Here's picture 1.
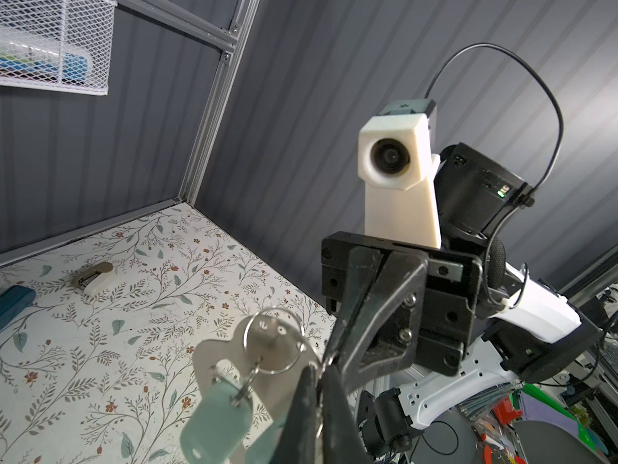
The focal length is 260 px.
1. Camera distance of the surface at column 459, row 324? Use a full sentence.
Seen from the camera, the surface at column 459, row 324 lies at a depth of 15.2 cm.
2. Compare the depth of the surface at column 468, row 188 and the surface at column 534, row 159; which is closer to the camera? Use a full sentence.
In the comparison between the surface at column 468, row 188 and the surface at column 534, row 159, the closer to the camera is the surface at column 468, row 188.
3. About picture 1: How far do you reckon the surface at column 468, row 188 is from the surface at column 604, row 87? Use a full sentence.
The real-world distance between the surface at column 468, row 188 and the surface at column 604, row 87 is approximately 56.7 cm.
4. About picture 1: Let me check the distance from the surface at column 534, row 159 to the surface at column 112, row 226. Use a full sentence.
The distance of the surface at column 534, row 159 from the surface at column 112, row 226 is about 98.2 cm.
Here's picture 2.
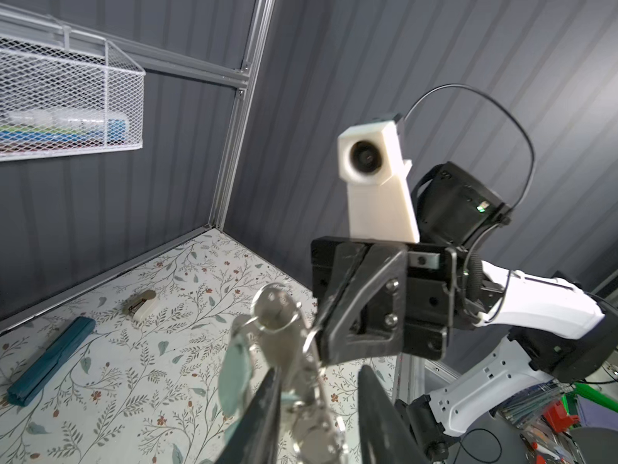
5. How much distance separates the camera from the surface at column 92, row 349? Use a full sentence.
The estimated depth of the surface at column 92, row 349 from the camera is 49.8 cm.
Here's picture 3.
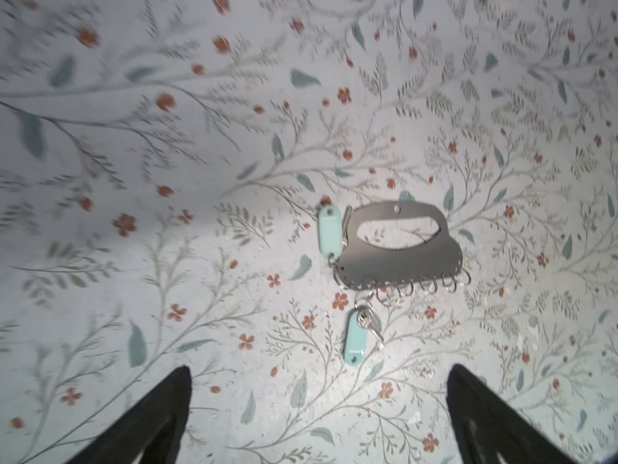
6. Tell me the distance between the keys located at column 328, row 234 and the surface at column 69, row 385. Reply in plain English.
Straight-line distance, the keys located at column 328, row 234 to the surface at column 69, row 385: 23.3 cm.
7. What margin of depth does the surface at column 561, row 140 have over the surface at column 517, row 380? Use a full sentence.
The extra depth of the surface at column 561, row 140 over the surface at column 517, row 380 is 5.3 cm.
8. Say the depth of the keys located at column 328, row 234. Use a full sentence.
The range from the camera to the keys located at column 328, row 234 is 25.8 cm.
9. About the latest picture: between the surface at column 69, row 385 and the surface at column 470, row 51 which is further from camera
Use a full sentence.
Of the pair the surface at column 69, row 385 and the surface at column 470, row 51, the one farther out is the surface at column 470, row 51.
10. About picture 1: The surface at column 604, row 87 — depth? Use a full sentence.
The estimated depth of the surface at column 604, row 87 from the camera is 47.8 cm.
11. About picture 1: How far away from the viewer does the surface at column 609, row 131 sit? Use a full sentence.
The surface at column 609, row 131 lies at roughly 49.6 cm from the camera.
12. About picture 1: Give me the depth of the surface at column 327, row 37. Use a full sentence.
The surface at column 327, row 37 is at a depth of 60.8 cm.
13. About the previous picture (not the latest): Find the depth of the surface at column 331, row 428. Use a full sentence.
The estimated depth of the surface at column 331, row 428 from the camera is 10.8 cm.
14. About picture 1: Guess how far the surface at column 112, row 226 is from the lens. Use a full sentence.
Looking through the camera, the surface at column 112, row 226 is about 64.6 cm away.
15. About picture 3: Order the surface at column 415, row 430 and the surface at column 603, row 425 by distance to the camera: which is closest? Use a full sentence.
From the camera's viewpoint, the closer of the surface at column 415, row 430 and the surface at column 603, row 425 is the surface at column 415, row 430.
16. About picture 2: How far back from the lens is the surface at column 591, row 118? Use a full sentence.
The scene depth at the surface at column 591, row 118 is 49.4 cm.
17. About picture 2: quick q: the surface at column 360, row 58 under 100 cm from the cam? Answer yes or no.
yes
